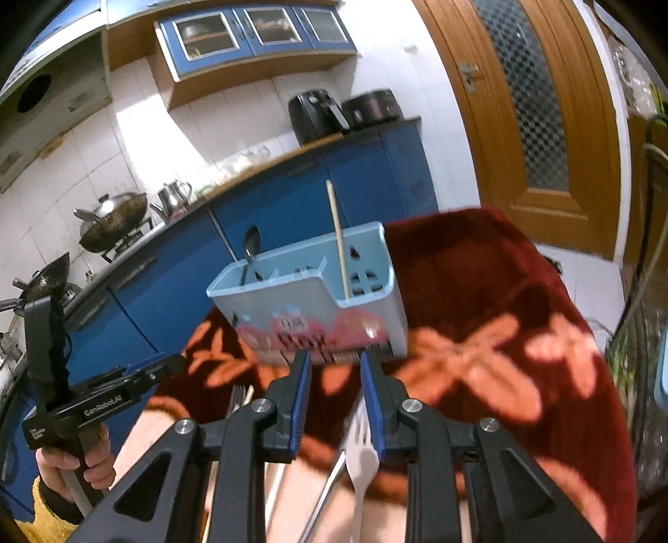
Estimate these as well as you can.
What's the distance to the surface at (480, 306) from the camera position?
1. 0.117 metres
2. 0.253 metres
2
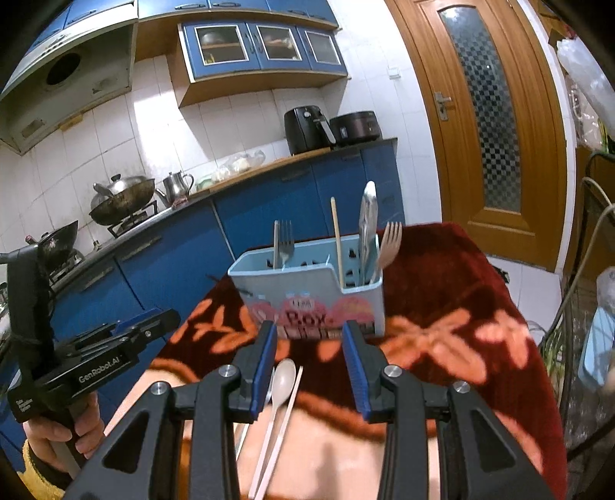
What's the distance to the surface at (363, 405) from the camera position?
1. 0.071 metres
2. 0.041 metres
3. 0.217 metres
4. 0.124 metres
1
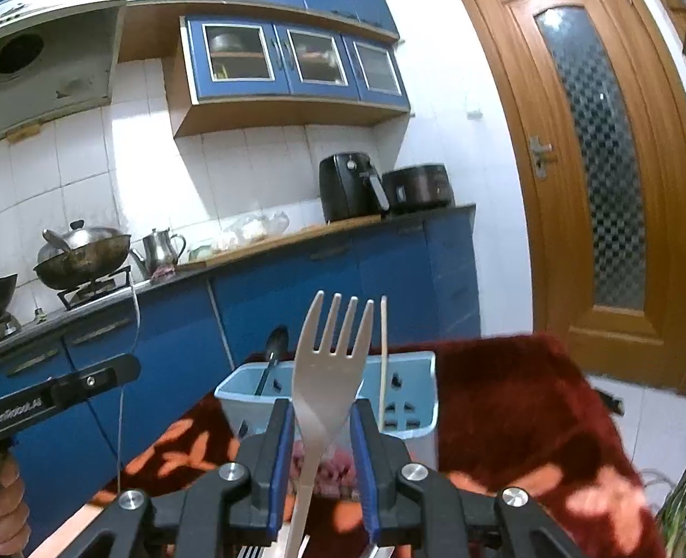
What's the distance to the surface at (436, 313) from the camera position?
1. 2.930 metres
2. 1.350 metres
2
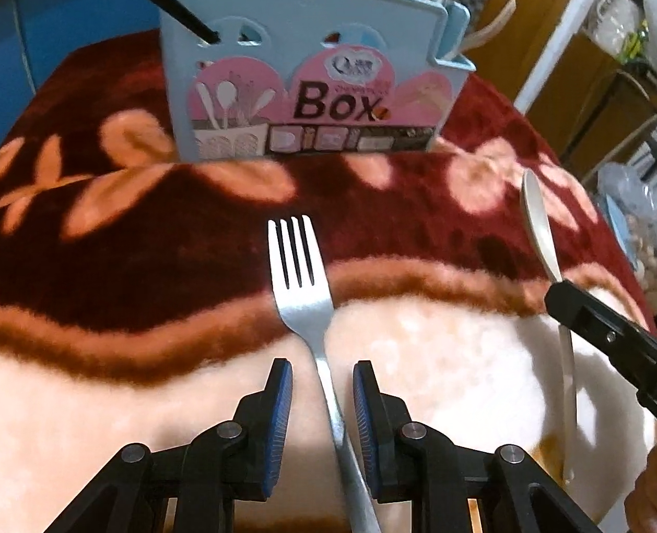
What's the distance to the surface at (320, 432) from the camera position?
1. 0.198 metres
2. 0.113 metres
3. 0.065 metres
2
